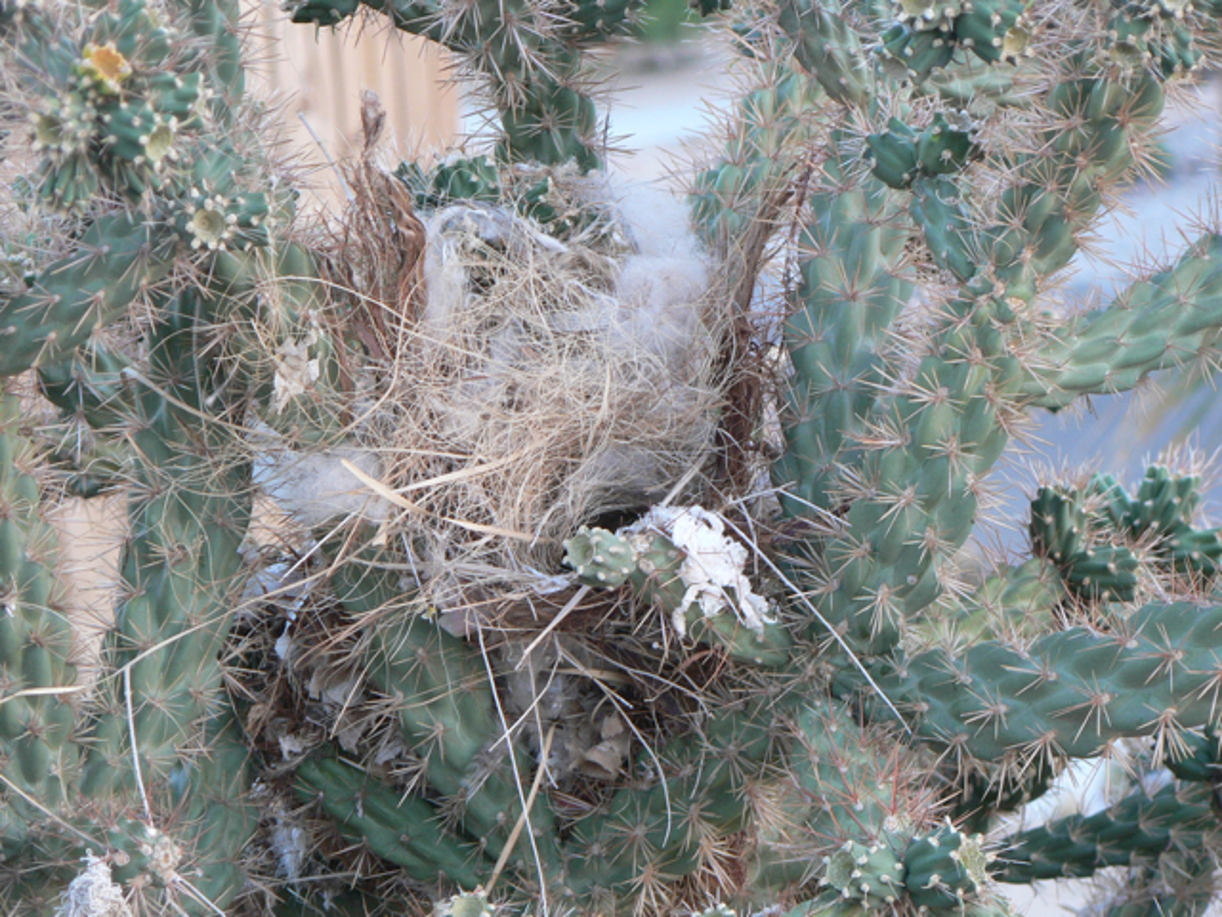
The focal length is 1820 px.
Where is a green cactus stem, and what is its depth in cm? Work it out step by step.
Location: (1110, 835)
Opposite edges: (993, 870), (1211, 807)
Size in the image = sqrt((1211 - 993)^2 + (870 - 807)^2) = 227 px
Real size ≈ 6.9 cm
Depth = focal length * real size / size in the image = 1820 * 6.9 / 227 = 55.3 cm
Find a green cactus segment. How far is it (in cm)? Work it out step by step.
Location: (961, 379)
Opposite edges: (841, 631), (1121, 81)
Size in the image = sqrt((1121 - 841)^2 + (631 - 81)^2) = 617 px
Real size ≈ 16.1 cm
Depth = focal length * real size / size in the image = 1820 * 16.1 / 617 = 47.5 cm
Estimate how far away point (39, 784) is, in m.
0.477
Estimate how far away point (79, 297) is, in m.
0.447
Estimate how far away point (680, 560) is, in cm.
47.6
